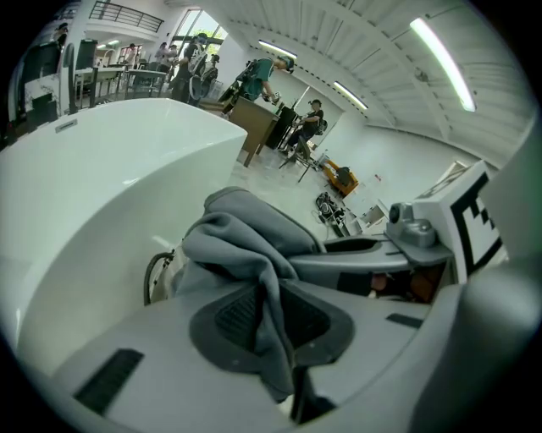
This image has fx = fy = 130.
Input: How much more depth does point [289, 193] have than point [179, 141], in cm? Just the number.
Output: 102
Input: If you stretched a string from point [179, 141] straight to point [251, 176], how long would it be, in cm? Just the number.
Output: 91
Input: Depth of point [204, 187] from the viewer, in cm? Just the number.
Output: 52
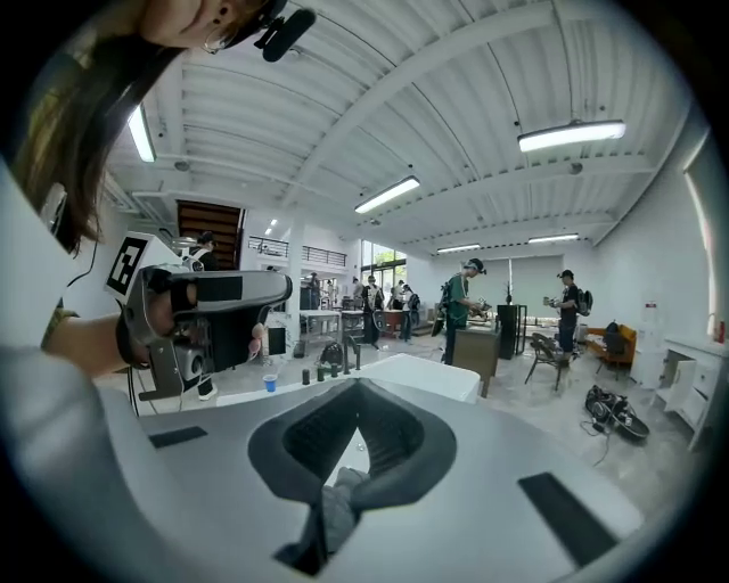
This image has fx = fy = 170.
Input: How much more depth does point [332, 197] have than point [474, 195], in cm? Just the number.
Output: 53
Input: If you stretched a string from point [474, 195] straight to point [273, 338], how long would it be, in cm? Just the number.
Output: 373
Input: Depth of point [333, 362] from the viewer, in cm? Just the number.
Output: 231
